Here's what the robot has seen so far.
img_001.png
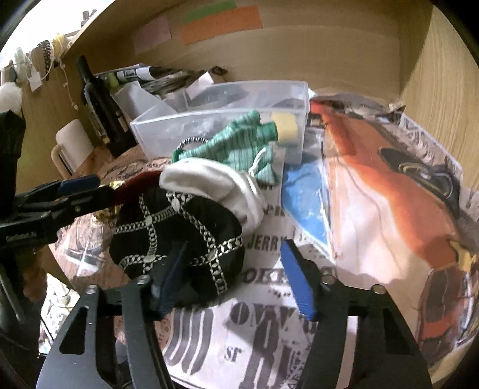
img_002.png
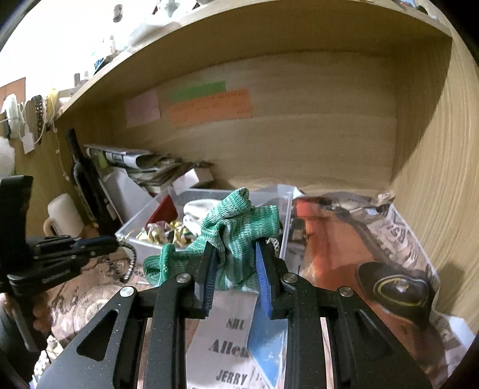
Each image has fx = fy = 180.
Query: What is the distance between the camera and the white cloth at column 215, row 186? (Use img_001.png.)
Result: 14.6 centimetres.
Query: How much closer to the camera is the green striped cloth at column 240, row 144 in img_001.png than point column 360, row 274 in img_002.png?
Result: 2.9 centimetres.
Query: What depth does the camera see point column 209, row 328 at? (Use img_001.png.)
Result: 10.1 centimetres.
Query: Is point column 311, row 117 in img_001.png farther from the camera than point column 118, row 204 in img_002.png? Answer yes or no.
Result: No.
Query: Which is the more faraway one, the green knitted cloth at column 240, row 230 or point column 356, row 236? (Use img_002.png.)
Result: Point column 356, row 236.
